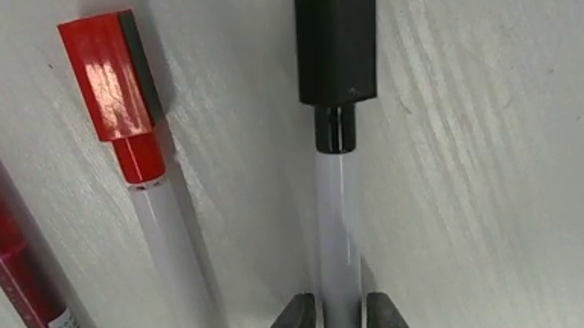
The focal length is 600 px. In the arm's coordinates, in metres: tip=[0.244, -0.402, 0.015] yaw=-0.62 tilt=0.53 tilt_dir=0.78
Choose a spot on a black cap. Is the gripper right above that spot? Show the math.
Black cap: pixel (333, 12)
Spot straight below the gripper: (339, 304)
Error right in the picture ≈ -0.001 m
Error up in the picture ≈ 0.069 m
Picture right, in the arm's axes = (cos(yaw), sin(yaw)) = (cos(-0.62), sin(-0.62)) = (0.814, -0.581)
Picture up, in the arm's axes = (-sin(yaw), cos(yaw)) = (0.581, 0.814)
Move = error right · picture right + error up · picture up = -0.001 · (0.814, -0.581) + 0.069 · (0.581, 0.814) = (0.039, 0.057) m
Goal = tip + move = (0.244, -0.402) + (0.039, 0.057) = (0.283, -0.345) m
Distance to move = √(0.039² + 0.057²) = 0.069 m
Lined up (within 0.02 m)? 0.069 ≥ 0.02, so no
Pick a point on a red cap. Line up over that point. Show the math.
Red cap: pixel (104, 47)
Spot straight below the gripper: (339, 304)
Error right in the picture ≈ -0.044 m
Error up in the picture ≈ 0.063 m
Picture right, in the arm's axes = (cos(yaw), sin(yaw)) = (cos(-0.62), sin(-0.62)) = (0.814, -0.581)
Picture up, in the arm's axes = (-sin(yaw), cos(yaw)) = (0.581, 0.814)
Move = error right · picture right + error up · picture up = -0.044 · (0.814, -0.581) + 0.063 · (0.581, 0.814) = (0.001, 0.077) m
Goal = tip + move = (0.244, -0.402) + (0.001, 0.077) = (0.245, -0.325) m
Distance to move = √(0.001² + 0.077²) = 0.077 m
Lined up already (within 0.02 m)? 0.077 ≥ 0.02, so no
